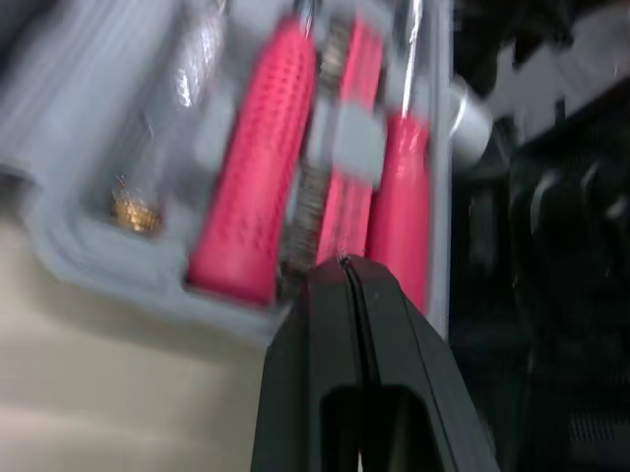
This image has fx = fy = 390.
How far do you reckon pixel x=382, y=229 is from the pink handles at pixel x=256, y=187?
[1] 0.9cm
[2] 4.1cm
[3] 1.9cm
[2] 4.1cm
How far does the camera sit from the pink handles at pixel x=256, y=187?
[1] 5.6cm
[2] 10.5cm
[2] 10.5cm
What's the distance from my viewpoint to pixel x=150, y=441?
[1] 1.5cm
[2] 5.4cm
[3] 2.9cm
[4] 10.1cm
[4] 10.1cm
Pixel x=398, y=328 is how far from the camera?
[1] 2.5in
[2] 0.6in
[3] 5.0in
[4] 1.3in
[1] 2.5in
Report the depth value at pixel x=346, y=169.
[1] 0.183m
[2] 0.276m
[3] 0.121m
[3] 0.121m
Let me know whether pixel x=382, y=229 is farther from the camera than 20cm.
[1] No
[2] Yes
[1] No
